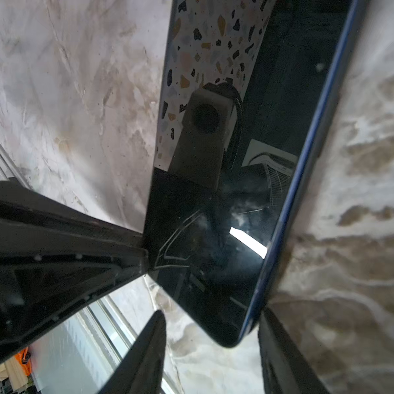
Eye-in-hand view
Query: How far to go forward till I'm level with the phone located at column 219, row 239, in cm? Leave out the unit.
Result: 2.1
